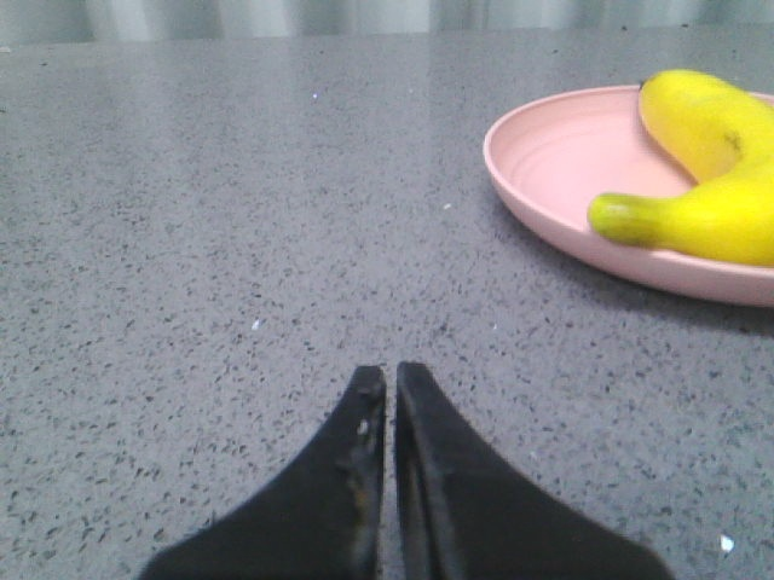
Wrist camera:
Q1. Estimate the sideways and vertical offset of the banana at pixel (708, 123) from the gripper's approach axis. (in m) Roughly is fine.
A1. right: 0.15 m, then up: 0.04 m

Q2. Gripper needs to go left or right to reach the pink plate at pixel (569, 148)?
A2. right

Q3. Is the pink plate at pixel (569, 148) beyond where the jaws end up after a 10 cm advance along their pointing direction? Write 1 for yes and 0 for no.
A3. 1

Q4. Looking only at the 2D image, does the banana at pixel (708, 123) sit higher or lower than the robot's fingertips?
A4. higher

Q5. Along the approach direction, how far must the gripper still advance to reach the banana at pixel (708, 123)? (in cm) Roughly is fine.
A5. ~18 cm

